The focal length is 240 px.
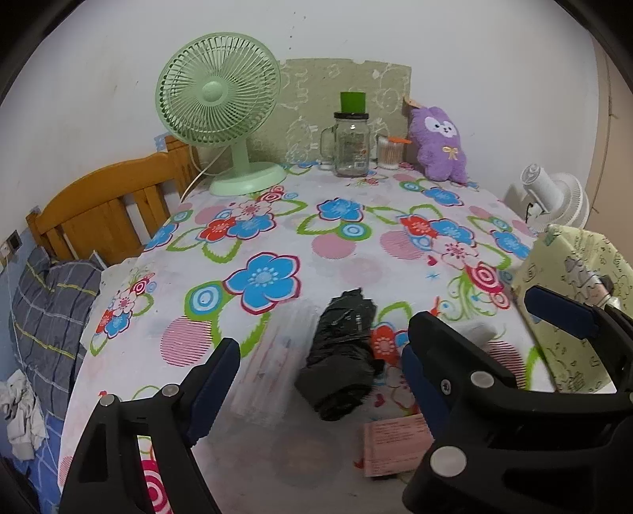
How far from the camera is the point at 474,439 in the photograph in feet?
0.122

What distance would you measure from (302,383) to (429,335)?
0.298 ft

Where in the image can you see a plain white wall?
(435, 35)

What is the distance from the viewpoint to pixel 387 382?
0.168m

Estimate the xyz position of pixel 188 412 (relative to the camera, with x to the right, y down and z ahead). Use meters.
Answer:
(-0.043, 0.045, 0.064)

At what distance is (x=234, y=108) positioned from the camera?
306mm

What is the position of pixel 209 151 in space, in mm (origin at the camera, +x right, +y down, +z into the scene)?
(-290, -330, 535)

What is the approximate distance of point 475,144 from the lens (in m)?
0.555

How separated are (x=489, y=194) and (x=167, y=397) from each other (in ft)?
2.123

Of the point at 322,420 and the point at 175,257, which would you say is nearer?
the point at 322,420

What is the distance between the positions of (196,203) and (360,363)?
45.1cm

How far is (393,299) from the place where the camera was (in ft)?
0.754

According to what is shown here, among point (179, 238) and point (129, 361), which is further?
point (179, 238)

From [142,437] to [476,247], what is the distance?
17.16 inches

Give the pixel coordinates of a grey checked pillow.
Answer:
(51,300)

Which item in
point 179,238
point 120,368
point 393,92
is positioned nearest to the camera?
point 120,368

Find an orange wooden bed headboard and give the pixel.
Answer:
(99,209)

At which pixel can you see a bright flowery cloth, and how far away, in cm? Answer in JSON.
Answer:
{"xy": [336, 244], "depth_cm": 30.1}

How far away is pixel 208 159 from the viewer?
548mm

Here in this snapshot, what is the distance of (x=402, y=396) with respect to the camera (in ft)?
0.518

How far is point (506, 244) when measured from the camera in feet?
0.979
